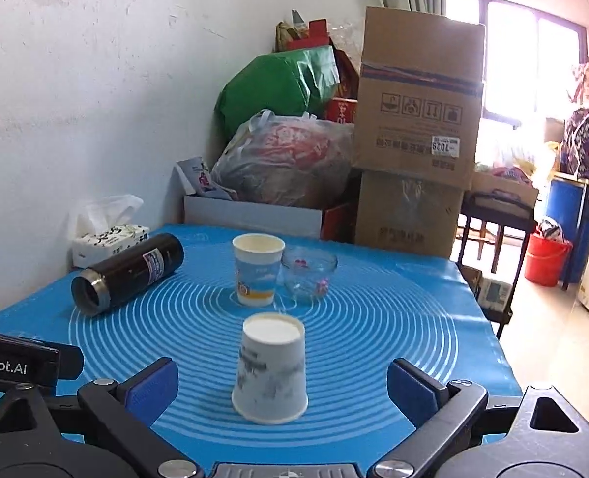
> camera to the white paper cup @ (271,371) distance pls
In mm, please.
274 mm.
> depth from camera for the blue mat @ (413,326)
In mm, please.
471 mm.
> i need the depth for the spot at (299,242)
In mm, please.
802 mm.
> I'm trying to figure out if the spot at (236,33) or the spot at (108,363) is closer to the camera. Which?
The spot at (108,363).
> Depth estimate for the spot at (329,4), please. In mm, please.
1787 mm.
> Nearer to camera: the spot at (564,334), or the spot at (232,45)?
The spot at (232,45).
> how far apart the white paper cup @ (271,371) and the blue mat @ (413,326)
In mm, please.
268 mm.
